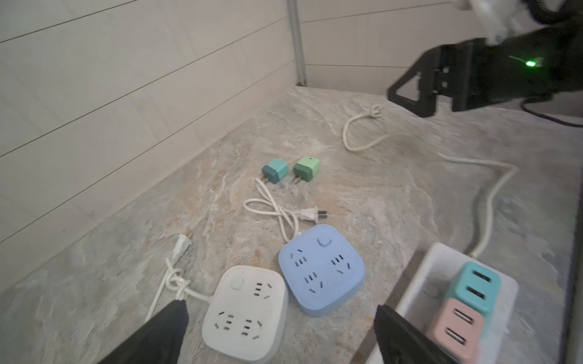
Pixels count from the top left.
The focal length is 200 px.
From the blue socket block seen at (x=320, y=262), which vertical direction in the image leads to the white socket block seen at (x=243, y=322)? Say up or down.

down

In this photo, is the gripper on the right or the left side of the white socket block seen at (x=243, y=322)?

right

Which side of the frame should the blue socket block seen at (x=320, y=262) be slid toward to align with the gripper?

left

